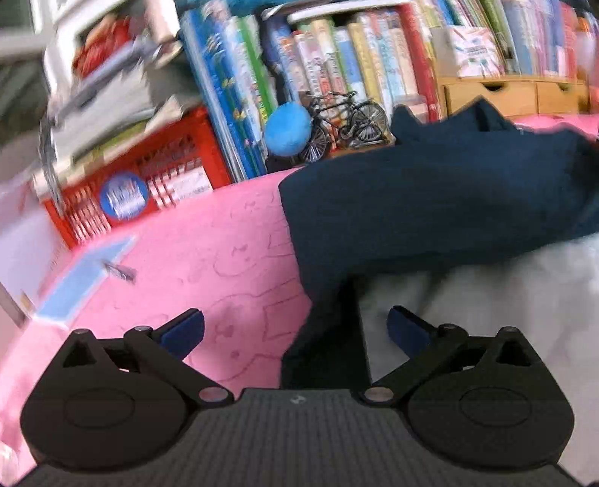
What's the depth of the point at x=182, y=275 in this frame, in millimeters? ~243 mm
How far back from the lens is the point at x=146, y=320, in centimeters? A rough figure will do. ~20 cm
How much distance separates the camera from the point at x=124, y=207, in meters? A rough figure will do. ~0.40 m
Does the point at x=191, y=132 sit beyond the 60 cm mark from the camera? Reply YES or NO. NO
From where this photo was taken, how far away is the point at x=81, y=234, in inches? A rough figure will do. ~16 in
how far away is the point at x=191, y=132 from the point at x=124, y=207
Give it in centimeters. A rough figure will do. ~17 cm
